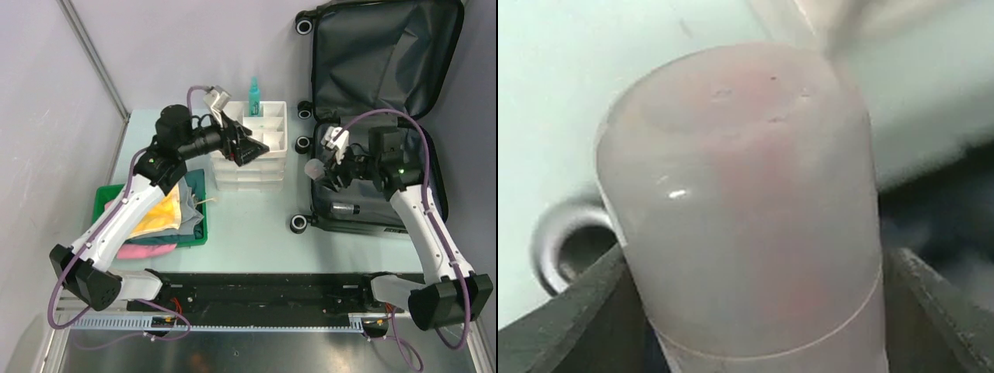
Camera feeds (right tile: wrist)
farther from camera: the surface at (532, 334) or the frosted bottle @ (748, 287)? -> The frosted bottle @ (748, 287)
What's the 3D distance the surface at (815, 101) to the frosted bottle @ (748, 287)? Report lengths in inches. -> 1.3 inches
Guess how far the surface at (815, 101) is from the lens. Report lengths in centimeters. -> 11.7 centimeters
